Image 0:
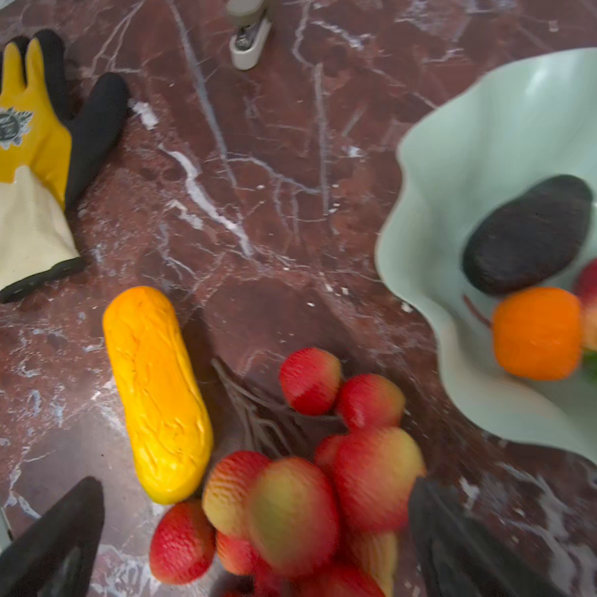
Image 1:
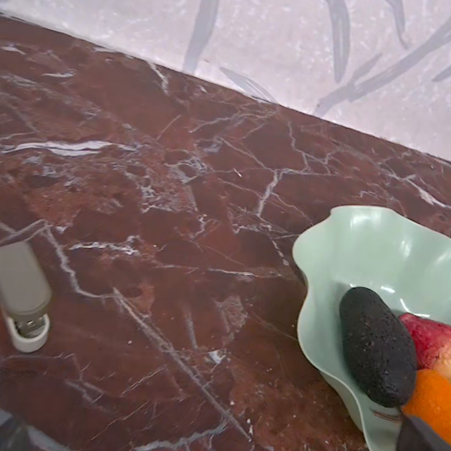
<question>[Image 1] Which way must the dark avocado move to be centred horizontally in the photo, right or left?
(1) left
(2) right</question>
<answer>(1) left</answer>
